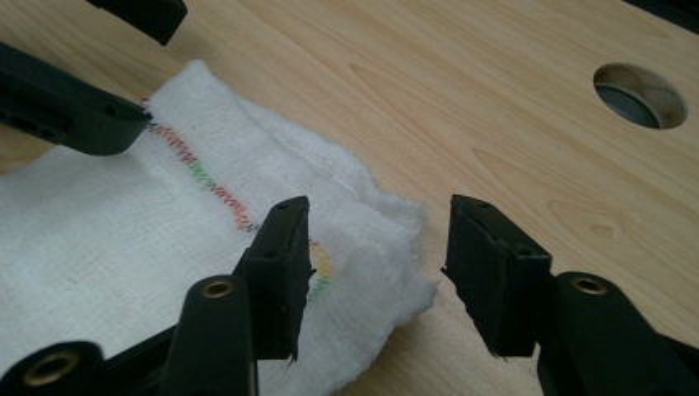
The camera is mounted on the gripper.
Which is closest to the camera between the point at <37, 345> and the point at <375, 65>?
A. the point at <37, 345>
B. the point at <375, 65>
=> A
the point at <495, 101> further from lens than the point at <170, 114>
A. No
B. Yes
=> B
Give me the depth of the point at <681, 111>.
A. 94 millimetres
B. 194 millimetres
C. 398 millimetres
=> B
what depth is the point at <492, 202> at
A. 152 millimetres
B. 75 millimetres
C. 636 millimetres
D. 311 millimetres
=> A
Depth to the point at <363, 167>, please.
A. 229 millimetres
B. 628 millimetres
C. 138 millimetres
D. 379 millimetres
=> C
